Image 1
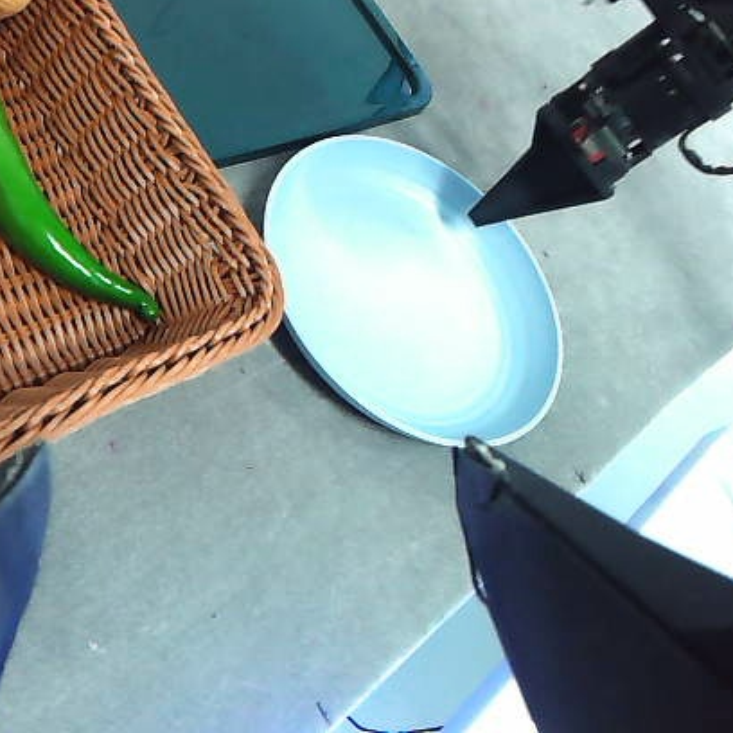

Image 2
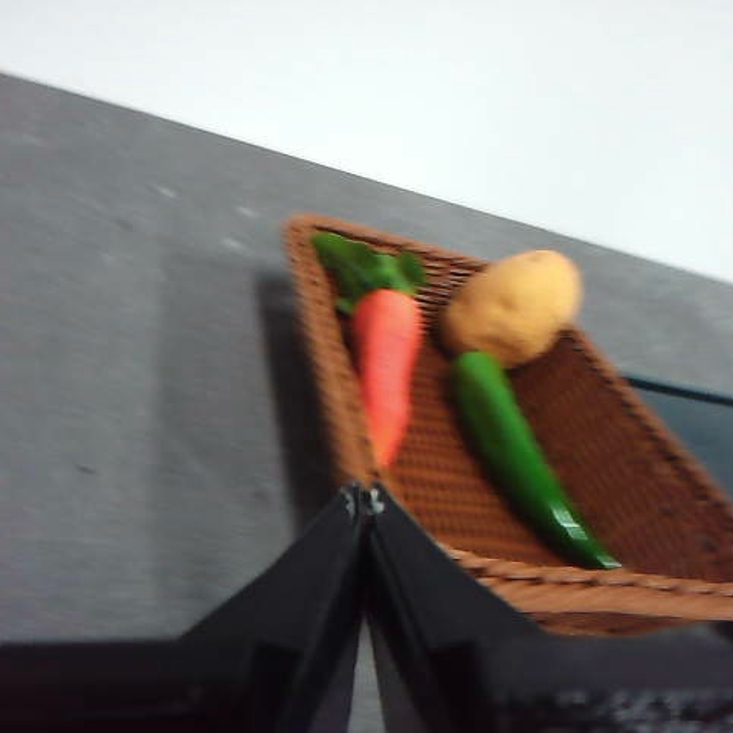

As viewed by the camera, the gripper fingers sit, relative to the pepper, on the left.
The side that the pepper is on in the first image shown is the left.
